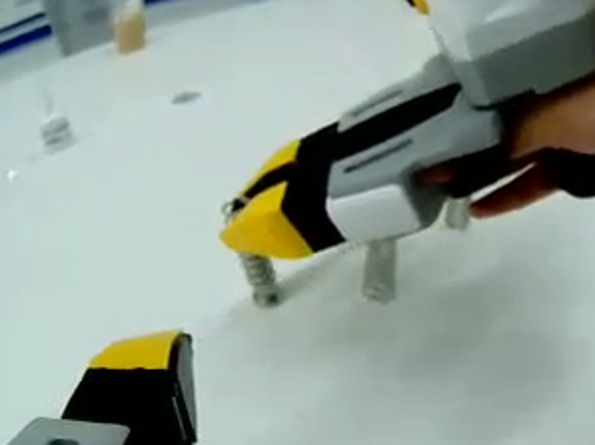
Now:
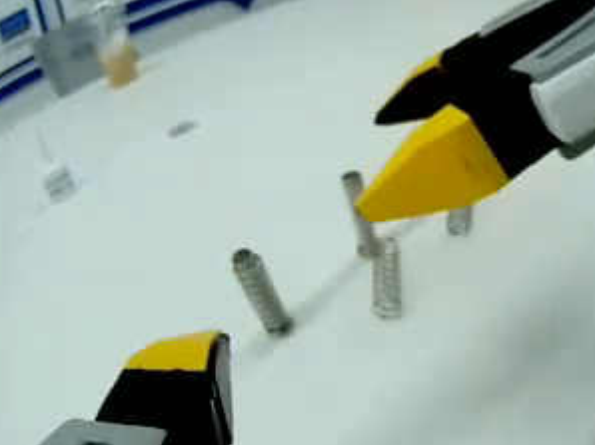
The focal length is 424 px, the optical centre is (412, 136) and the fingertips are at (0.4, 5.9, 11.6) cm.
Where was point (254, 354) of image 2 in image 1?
[237, 322]
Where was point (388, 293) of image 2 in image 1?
[381, 275]
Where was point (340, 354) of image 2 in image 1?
[326, 329]
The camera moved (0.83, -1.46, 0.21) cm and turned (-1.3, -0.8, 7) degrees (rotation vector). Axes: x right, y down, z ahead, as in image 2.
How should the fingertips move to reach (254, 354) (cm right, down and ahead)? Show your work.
Match in image 1: (237, 322)
Lens distortion: too large to triangulate
Depth by eye ≈ 19.6 cm
Right of the camera ≈ -8.5 cm
Down from the camera ≈ 11.8 cm
Offset = (right, down, depth) - fingertips = (-8.5, 11.8, 19.6) - (0.4, 5.9, 11.6) = (-8.9, 5.9, 8.0) cm
If I closed now, would that point be between the fingertips? no
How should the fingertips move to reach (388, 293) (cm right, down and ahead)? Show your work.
Match in image 1: (381, 275)
Lens distortion: too large to triangulate
Depth by eye ≈ 22.3 cm
Right of the camera ≈ -1.3 cm
Down from the camera ≈ 8.7 cm
Offset = (right, down, depth) - fingertips = (-1.3, 8.7, 22.3) - (0.4, 5.9, 11.6) = (-1.7, 2.8, 10.7) cm
If I closed now, would that point be between the fingertips? no
